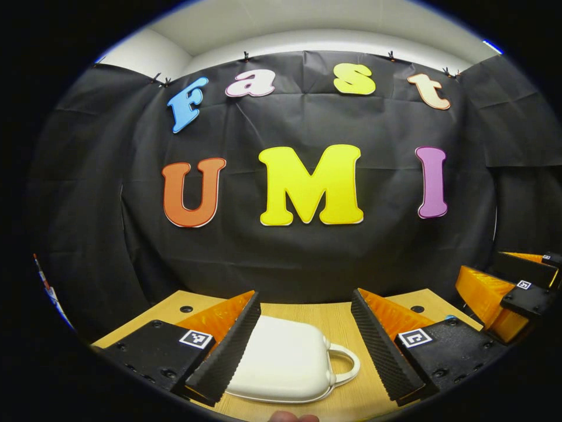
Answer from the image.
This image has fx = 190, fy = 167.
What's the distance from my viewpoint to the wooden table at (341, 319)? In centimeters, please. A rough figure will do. Somewhere near 42 centimeters.
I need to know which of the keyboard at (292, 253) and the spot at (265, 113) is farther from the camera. I don't see a keyboard.
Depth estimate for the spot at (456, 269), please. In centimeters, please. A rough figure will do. Its depth is about 44 centimeters.
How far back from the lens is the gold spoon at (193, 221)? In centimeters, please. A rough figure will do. I'd need a view that shows the gold spoon, and this one doesn't.
